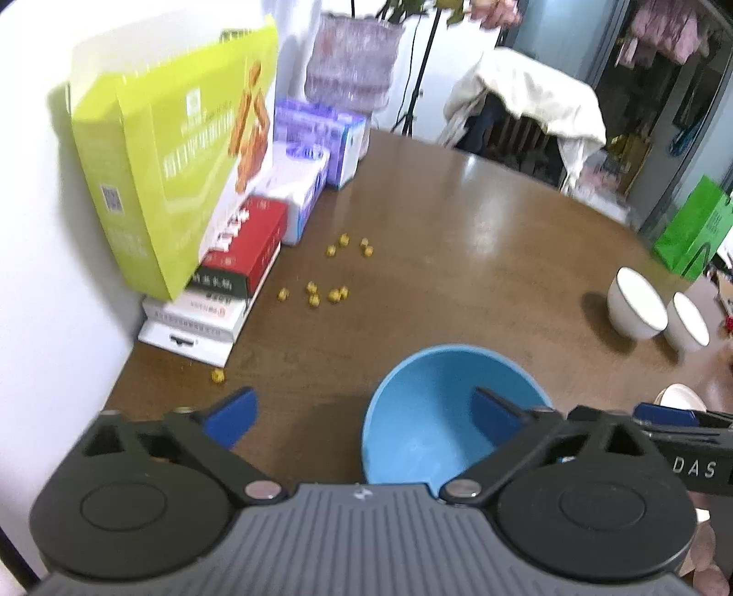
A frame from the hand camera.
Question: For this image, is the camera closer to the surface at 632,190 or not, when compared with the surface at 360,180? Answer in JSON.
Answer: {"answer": false}

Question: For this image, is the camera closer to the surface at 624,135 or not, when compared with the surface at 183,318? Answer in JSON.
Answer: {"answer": false}

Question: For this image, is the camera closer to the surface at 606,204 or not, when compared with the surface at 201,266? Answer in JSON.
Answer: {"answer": false}

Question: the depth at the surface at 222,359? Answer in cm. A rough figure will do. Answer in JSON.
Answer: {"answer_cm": 28}

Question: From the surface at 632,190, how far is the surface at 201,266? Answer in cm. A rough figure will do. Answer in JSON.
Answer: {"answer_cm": 447}

